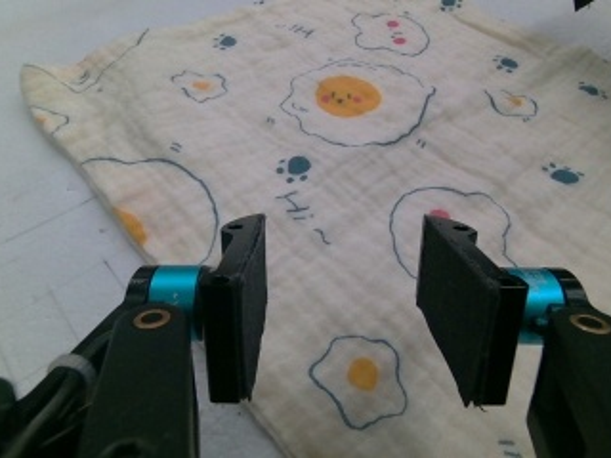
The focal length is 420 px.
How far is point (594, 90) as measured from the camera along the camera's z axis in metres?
0.241

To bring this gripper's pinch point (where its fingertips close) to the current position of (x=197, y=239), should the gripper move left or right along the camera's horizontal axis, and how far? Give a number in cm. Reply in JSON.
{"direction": "left", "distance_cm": 5.0}

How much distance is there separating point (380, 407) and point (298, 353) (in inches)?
1.15

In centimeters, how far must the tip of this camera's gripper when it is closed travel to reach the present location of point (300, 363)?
3.9

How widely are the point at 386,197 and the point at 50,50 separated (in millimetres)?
214

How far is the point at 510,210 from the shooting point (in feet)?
0.575

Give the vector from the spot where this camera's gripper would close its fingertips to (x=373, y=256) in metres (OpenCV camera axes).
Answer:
(0.016, 0.003, 0.043)

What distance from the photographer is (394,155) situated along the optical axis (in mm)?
194

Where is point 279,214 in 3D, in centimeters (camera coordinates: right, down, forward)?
(-1.0, -0.6, 16.7)

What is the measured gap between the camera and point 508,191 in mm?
183

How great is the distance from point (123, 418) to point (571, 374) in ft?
0.205

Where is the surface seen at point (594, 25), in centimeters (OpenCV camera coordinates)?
(20.8, -14.6, 29.7)

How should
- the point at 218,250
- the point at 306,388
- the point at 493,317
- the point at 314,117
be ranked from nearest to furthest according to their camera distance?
1. the point at 493,317
2. the point at 306,388
3. the point at 218,250
4. the point at 314,117

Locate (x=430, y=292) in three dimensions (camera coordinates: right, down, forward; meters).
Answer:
(0.030, 0.015, 0.098)

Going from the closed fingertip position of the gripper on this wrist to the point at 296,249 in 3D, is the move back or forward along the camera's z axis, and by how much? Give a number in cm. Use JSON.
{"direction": "forward", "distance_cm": 4.4}

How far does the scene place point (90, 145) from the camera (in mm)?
188

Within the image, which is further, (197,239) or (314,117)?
(314,117)

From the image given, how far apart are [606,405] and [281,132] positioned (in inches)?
6.73

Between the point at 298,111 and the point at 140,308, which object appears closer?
the point at 140,308

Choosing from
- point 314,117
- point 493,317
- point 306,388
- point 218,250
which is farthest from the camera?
point 314,117

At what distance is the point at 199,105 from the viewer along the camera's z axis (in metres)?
0.212

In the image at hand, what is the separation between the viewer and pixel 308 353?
0.131 metres

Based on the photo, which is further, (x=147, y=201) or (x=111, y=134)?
(x=111, y=134)

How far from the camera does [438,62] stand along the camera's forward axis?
252 millimetres

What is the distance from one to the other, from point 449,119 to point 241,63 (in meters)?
0.121

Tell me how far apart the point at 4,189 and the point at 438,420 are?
0.606 feet

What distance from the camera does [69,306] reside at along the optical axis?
138 millimetres
